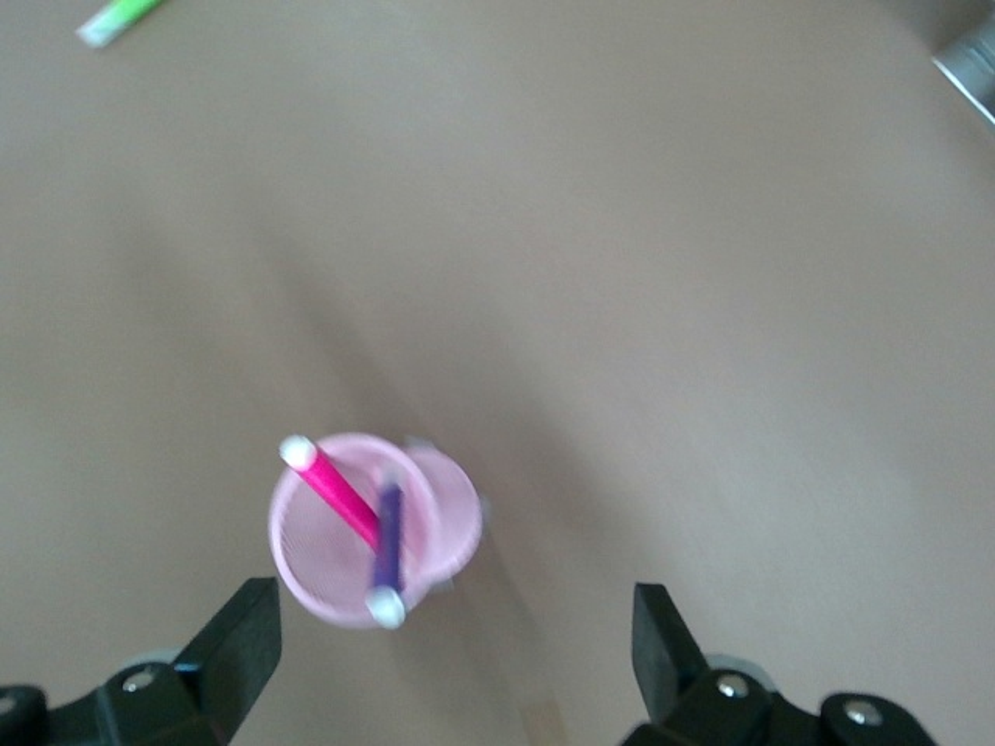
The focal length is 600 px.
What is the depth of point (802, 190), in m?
0.371
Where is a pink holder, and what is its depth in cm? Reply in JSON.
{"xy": [322, 558], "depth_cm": 30.5}
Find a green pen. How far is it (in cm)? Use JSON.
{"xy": [104, 31], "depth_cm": 49.5}
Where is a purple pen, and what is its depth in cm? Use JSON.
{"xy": [384, 602], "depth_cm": 27.4}
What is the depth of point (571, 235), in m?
0.397
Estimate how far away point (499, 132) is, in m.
0.418
